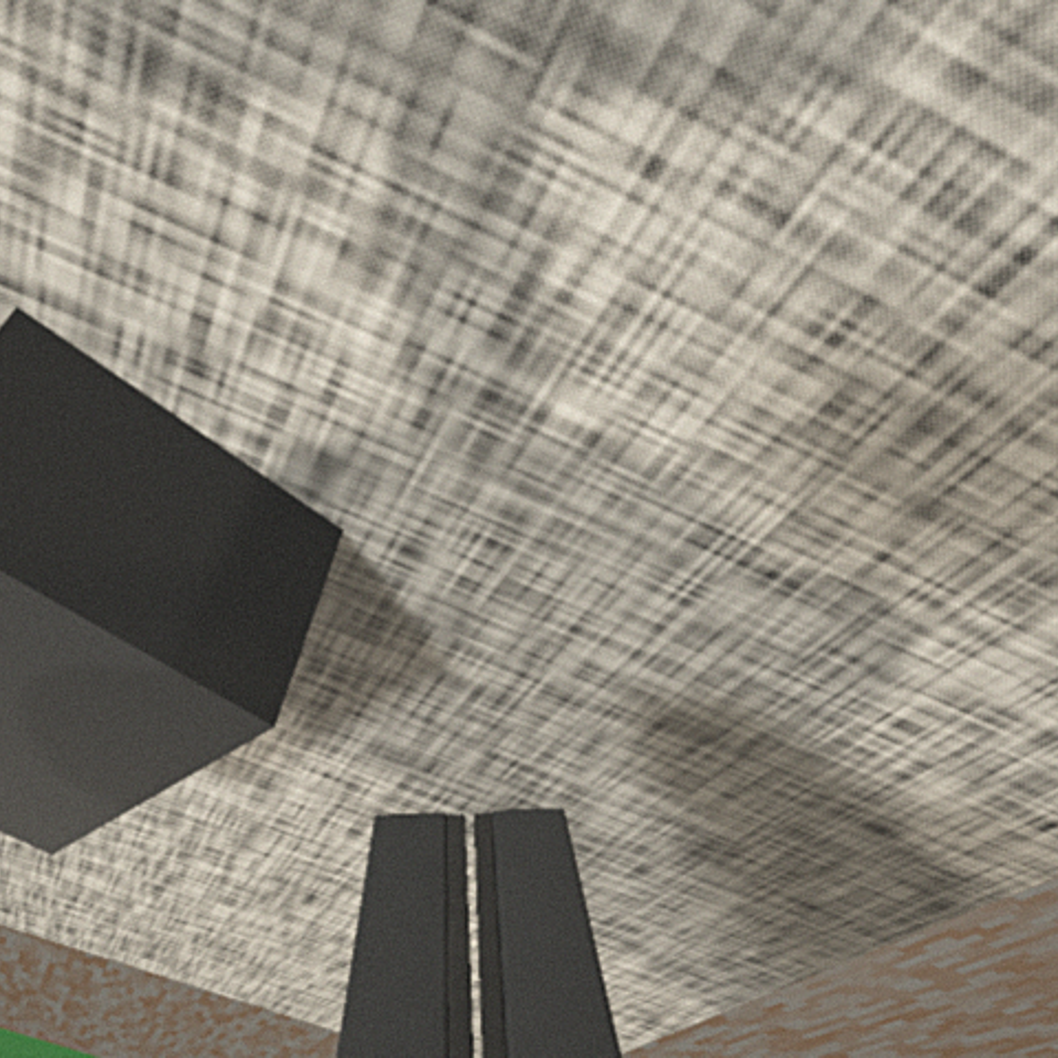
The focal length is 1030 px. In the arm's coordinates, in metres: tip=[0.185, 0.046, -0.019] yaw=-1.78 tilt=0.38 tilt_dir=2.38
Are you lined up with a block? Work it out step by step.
Block: pixel (51, 600)
Where the gripper would land: (536, 526)
Error right in the image ≈ -0.047 m
Error up in the image ≈ 0.014 m (as if seen from straight overhead; perspective puts the point's pixel below the landing spot)
Image right, in the arm's axes = (cos(yaw), sin(yaw)) = (cos(-1.78), sin(-1.78)) = (-0.208, -0.978)
Image up, in the arm's axes = (-sin(yaw), cos(yaw)) = (0.978, -0.208)
Move = error right · image right + error up · image up = -0.047 · (-0.208, -0.978) + 0.014 · (0.978, -0.208) = (0.023, 0.043) m
New position = tip + move = (0.185, 0.046) + (0.023, 0.043) = (0.208, 0.089) m
Length of the move = √(0.023² + 0.043²) = 0.049 m
Lined up (within 0.02 m)? 0.049 ≥ 0.02, so no
